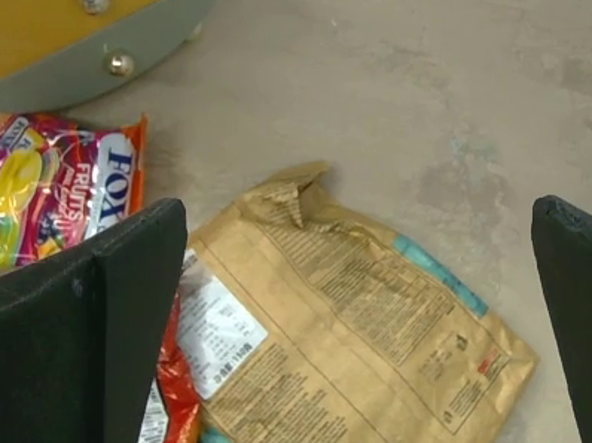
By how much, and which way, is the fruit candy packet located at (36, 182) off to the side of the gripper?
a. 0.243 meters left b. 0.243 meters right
a.
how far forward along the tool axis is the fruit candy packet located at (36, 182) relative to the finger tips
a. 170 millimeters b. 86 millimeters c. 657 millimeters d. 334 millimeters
a.
